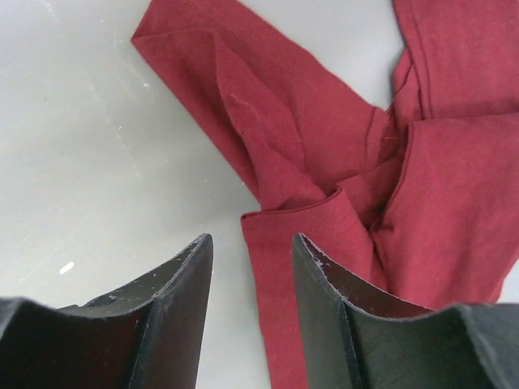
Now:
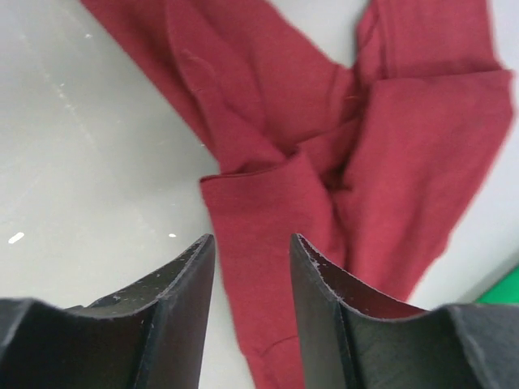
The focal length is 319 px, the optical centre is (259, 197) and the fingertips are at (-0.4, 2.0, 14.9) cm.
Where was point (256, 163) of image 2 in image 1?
[297, 200]
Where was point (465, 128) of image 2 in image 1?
[512, 167]
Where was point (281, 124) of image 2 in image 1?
[321, 164]
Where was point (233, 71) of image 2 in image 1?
[275, 114]
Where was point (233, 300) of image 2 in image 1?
[269, 340]
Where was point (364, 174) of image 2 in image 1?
[405, 214]
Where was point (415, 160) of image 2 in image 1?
[459, 200]
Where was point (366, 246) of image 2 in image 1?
[410, 289]
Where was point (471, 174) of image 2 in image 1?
out of view
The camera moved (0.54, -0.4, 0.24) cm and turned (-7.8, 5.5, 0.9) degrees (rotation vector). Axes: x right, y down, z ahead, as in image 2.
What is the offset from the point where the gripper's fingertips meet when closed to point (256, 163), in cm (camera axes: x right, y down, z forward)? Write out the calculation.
Match in image 1: (297, 200)
Lens distortion: small
Corrected for the turn = (297, 200) rotated by (7.8, -5.5, -0.9) degrees = (266, 156)
Shift in x = 266 − 256 = 10 px
Pixels from centre = 266 − 259 = 7 px
Depth = (focal length × move right − pixels from centre × move ahead) / shift = (319 × 0.54 − 7 × 0.24) / 10 = (172.26 − 1.68) / 10 = 170.58 / 10 = 17.1 cm
Right of the camera = (x − centre x) × depth / focal length = (256 − 259) × 17.1 / 319 = -0.2 cm
Down from the camera = (y − centre y) × depth / focal length = (163 − 197) × 17.1 / 319 = -1.8 cm
Offset = (right, down, depth) − fingertips = (-0.2, -1.8, 17.1) − (-0.4, 2.0, 14.9) = (0.2, -3.8, 2.2) cm
Between the fingers? no
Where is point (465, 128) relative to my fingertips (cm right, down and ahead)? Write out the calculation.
Match in image 1: (512, 167)
Lens distortion: small
Corrected for the turn = (512, 167) rotated by (7.8, -5.5, -0.9) degrees = (470, 122)
Shift in y = 122 − 128 = -6 px, too small to triangulate
Depth ≈ 25.3 cm
Right of the camera ≈ 16.6 cm
Down from the camera ≈ -5.5 cm
Offset = (right, down, depth) − fingertips = (16.6, -5.5, 25.3) − (-0.4, 2.0, 14.9) = (17.0, -7.5, 10.4) cm
Between the fingers? no
